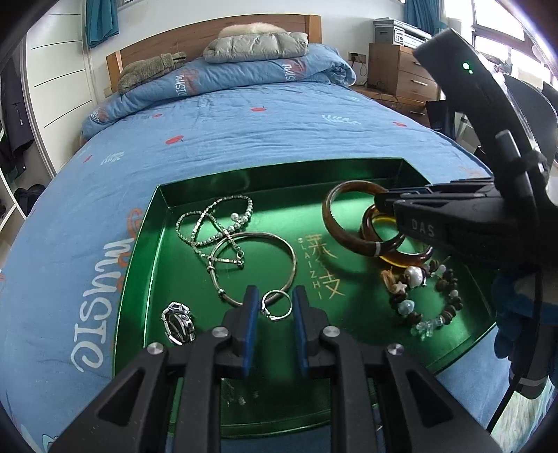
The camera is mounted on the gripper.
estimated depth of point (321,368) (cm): 6
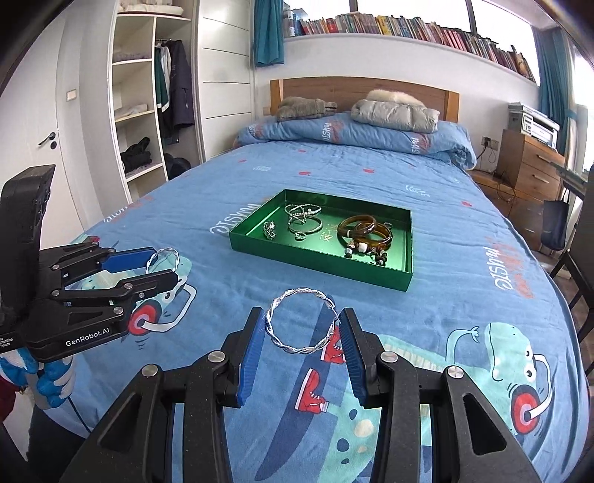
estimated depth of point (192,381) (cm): 6
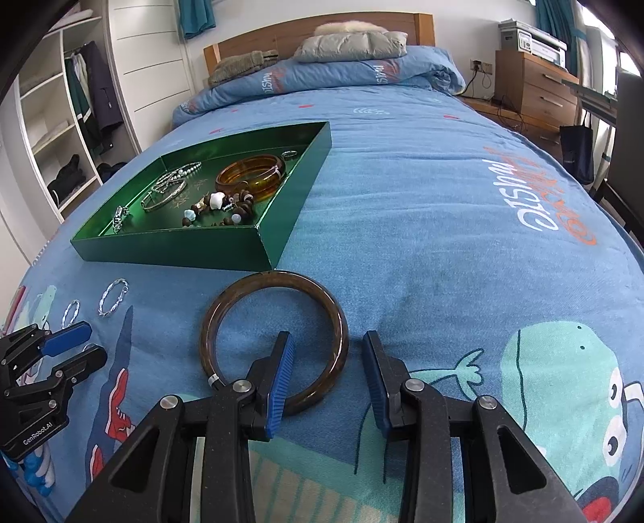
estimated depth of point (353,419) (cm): 9
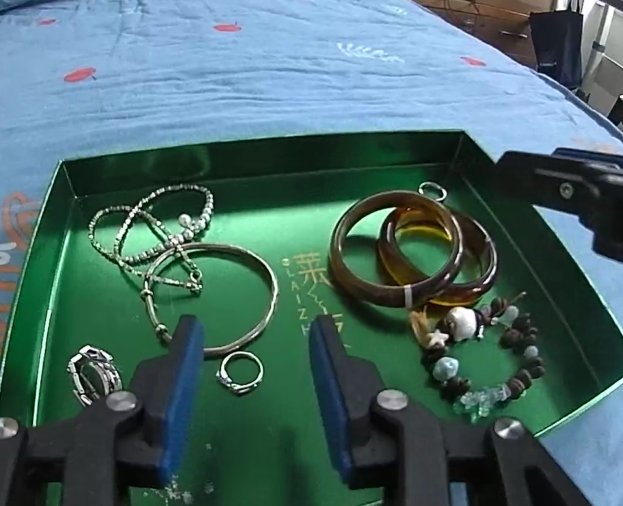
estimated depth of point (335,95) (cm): 39
